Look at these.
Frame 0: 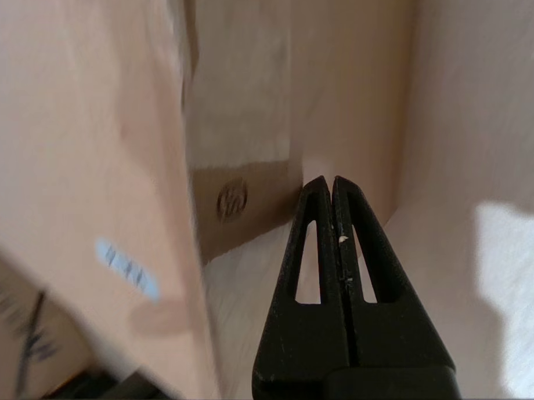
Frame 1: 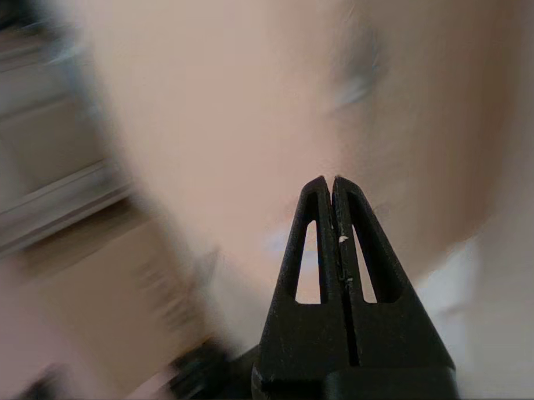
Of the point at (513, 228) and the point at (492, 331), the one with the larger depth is the point at (492, 331).
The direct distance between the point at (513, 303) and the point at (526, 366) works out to 7.2 centimetres.
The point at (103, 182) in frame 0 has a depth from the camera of 12.5 centimetres.
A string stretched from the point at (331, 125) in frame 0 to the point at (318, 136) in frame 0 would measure 1.0 centimetres.
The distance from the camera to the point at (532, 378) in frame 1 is 31.1 centimetres.
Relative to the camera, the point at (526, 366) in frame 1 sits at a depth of 31.0 centimetres.
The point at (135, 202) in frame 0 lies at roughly 11.7 centimetres from the camera.
